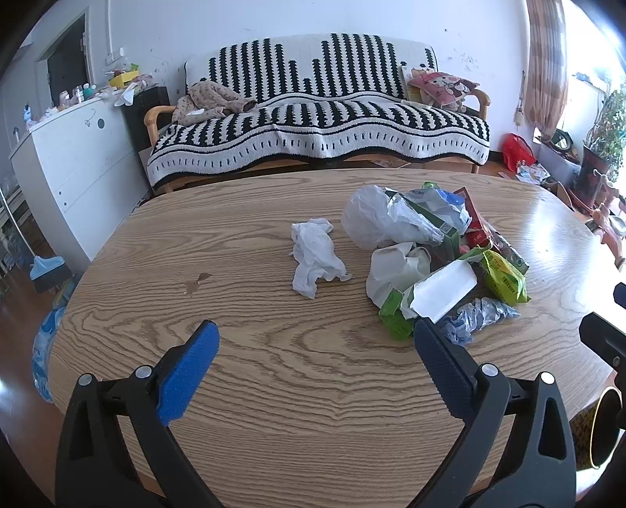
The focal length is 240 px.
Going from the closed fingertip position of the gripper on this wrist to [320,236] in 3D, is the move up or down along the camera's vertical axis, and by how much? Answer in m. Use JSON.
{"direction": "up", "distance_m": 0.054}

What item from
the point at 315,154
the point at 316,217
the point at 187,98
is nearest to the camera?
the point at 316,217

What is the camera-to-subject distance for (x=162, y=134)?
88.7 centimetres

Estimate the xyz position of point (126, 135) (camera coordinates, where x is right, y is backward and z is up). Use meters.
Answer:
(-1.245, -1.087, 0.779)

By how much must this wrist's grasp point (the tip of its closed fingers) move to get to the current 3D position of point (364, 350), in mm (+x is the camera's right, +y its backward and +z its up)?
(47, -78, -57)

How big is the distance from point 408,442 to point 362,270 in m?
0.196

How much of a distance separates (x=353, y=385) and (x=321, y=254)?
0.477 ft

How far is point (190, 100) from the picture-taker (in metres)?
1.026

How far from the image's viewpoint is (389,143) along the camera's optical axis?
889 millimetres

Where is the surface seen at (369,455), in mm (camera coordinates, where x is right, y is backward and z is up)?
(44, -136, -160)

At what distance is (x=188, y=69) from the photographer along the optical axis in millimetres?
1018

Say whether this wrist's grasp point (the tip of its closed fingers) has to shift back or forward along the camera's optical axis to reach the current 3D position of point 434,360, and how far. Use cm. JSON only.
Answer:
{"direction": "back", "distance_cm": 4.8}

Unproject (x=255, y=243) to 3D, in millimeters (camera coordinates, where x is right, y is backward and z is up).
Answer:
(-83, -331, 13)

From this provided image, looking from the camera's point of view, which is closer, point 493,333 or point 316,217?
point 493,333

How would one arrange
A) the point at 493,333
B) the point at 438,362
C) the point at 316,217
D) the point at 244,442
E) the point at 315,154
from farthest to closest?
the point at 315,154 → the point at 316,217 → the point at 493,333 → the point at 244,442 → the point at 438,362

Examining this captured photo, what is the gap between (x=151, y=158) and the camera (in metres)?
0.847

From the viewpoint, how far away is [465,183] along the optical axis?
440mm

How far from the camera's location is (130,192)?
1200mm

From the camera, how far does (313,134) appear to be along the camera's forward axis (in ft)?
2.769

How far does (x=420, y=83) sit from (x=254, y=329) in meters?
1.467

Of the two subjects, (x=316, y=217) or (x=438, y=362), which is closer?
(x=438, y=362)

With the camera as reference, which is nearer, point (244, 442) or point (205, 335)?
point (205, 335)

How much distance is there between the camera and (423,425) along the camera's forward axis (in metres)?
0.147

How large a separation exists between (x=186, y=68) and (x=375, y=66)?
1.174 m

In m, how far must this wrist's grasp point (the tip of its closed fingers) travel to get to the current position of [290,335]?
0.108

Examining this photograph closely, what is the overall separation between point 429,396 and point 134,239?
0.516 meters

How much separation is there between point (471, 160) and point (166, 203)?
1258mm
